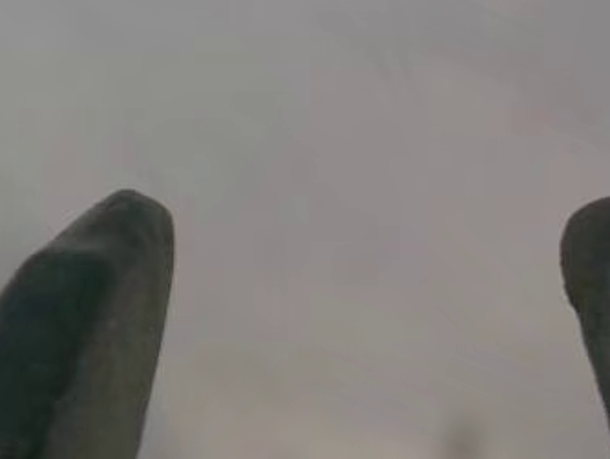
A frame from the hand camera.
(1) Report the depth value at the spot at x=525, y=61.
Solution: About 15.2 centimeters.
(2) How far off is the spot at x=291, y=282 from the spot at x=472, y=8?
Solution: About 12.0 centimeters.
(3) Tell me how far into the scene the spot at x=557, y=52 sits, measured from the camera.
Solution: About 14.7 centimeters.
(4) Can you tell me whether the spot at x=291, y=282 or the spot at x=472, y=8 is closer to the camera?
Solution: The spot at x=472, y=8.
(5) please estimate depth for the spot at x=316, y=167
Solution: About 20.0 centimeters.
